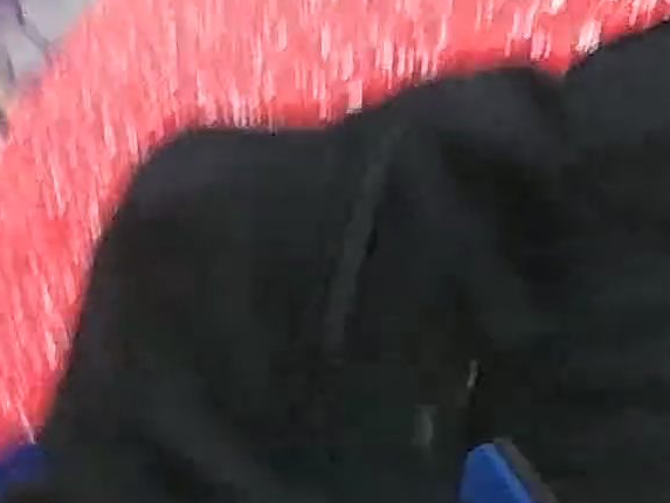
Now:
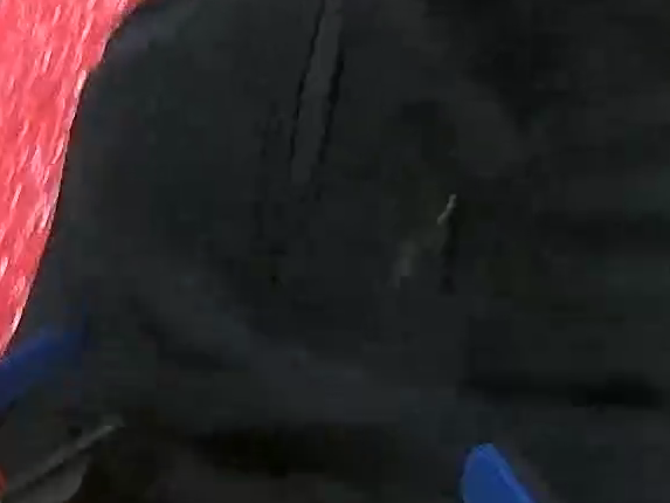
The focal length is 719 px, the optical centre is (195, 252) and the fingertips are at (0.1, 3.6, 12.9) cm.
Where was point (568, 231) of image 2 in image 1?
[580, 399]
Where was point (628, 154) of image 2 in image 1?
[638, 332]
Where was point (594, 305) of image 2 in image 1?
[600, 462]
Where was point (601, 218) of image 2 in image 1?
[611, 385]
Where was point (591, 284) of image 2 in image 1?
[598, 444]
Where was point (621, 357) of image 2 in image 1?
out of view
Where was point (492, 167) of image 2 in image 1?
[511, 338]
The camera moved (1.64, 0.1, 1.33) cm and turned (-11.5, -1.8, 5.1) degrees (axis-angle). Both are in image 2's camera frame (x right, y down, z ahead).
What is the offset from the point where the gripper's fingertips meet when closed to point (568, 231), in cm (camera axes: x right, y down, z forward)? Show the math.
In image 1: (580, 399)
Lens distortion: too large to triangulate
Depth by eye ~ 12.9 cm
Right of the camera ~ 7.4 cm
Down from the camera ~ -0.4 cm
From the fingertips = (right, down, depth) - fingertips = (7.4, -0.4, 12.9) - (0.1, 3.6, 12.9) = (7.3, -4.0, 0.0) cm
Between the fingers? no
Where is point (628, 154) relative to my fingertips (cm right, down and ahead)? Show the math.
In image 1: (638, 332)
Lens distortion: too large to triangulate
Depth by eye ~ 12.1 cm
Right of the camera ~ 8.4 cm
Down from the camera ~ -1.9 cm
From the fingertips = (right, down, depth) - fingertips = (8.4, -1.9, 12.1) - (0.1, 3.6, 12.9) = (8.3, -5.5, -0.8) cm
Between the fingers? no
